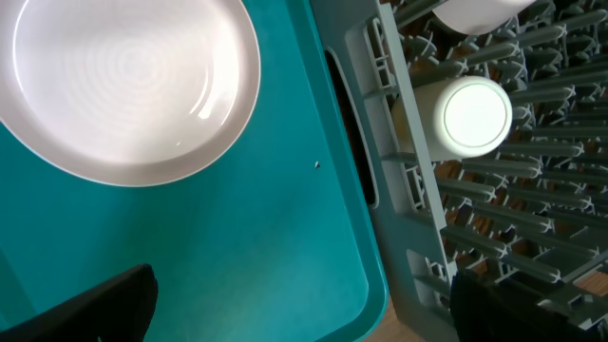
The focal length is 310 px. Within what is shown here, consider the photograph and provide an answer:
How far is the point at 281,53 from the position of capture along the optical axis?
0.903ft

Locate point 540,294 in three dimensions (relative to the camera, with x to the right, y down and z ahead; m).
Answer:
(0.248, 0.130, 0.322)

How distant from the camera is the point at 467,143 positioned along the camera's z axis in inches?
8.46

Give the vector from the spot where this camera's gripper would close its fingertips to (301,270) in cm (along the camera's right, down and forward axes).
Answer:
(-0.2, 6.3, 20.8)

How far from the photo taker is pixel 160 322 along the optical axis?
26.9 centimetres

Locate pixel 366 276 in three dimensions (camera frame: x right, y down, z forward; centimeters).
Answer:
(6.5, 11.1, 32.5)

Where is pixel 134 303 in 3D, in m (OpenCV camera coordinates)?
(-0.046, 0.036, 0.083)

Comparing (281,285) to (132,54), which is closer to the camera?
(132,54)

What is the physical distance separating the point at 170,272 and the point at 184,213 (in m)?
0.05

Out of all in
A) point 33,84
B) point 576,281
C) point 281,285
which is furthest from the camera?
point 576,281

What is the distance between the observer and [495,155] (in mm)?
340

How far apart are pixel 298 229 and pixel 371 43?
0.574 feet

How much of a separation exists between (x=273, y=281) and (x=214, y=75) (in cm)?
19.5

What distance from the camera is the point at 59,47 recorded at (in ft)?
0.74

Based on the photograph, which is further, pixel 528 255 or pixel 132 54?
pixel 528 255

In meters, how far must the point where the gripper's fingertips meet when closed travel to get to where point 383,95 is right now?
0.17

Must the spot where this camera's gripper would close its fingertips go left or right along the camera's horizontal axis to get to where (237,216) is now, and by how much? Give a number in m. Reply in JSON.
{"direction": "left", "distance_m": 0.059}

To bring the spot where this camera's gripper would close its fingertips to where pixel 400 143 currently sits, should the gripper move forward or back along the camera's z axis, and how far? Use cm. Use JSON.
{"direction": "forward", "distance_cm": 14.5}

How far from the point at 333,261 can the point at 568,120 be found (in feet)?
1.03

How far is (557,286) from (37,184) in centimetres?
49.6

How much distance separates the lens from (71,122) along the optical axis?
0.23m

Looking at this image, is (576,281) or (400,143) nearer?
(400,143)

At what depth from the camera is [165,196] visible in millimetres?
260

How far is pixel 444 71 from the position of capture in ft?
0.77

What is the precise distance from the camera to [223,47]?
25.6cm

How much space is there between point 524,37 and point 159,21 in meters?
0.33

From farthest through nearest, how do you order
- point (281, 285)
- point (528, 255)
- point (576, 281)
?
point (528, 255) → point (576, 281) → point (281, 285)
